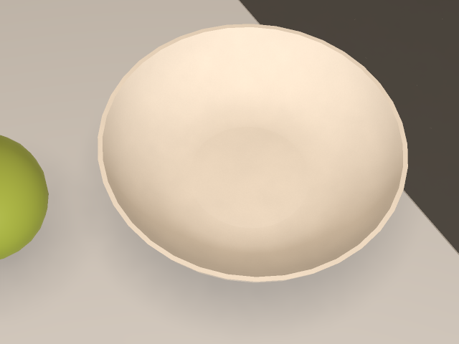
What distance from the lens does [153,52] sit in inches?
24.01

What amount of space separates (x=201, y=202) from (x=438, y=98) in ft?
4.174

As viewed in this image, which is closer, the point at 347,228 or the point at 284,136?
the point at 347,228

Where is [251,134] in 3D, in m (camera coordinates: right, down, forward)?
(0.015, -0.026, 0.627)

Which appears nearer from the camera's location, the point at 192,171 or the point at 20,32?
the point at 192,171

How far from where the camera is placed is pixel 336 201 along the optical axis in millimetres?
596

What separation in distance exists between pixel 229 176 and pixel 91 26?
0.167m

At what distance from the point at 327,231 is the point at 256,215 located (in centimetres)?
4.8

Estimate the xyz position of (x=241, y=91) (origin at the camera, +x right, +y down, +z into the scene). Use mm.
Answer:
(8, -57, 638)

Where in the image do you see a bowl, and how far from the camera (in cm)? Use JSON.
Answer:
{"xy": [252, 153], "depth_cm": 61.9}

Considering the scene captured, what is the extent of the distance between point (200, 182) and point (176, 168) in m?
0.020

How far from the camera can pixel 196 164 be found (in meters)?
0.612

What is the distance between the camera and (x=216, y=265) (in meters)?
0.552

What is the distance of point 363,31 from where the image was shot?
73.56 inches

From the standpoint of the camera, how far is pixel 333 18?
1.885 meters

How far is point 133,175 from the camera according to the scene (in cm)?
58.8

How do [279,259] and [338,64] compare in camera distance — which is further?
[338,64]

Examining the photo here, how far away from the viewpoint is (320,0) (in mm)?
1911
